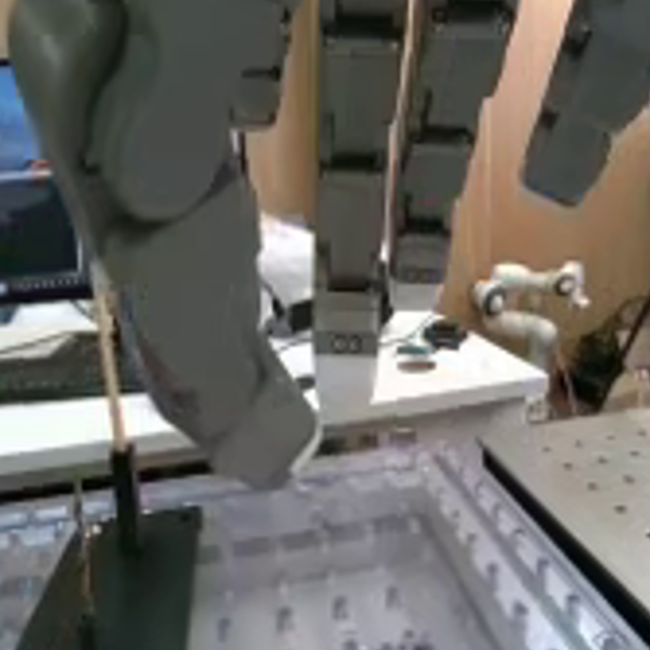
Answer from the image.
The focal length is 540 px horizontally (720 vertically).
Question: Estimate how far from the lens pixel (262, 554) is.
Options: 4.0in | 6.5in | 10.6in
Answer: 10.6in

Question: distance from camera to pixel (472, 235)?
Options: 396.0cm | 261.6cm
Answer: 261.6cm

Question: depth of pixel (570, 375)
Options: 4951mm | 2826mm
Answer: 2826mm

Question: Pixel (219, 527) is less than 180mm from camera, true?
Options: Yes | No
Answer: No

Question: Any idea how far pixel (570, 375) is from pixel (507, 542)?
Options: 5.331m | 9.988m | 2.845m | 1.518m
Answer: 2.845m

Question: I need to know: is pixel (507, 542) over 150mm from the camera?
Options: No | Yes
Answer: Yes

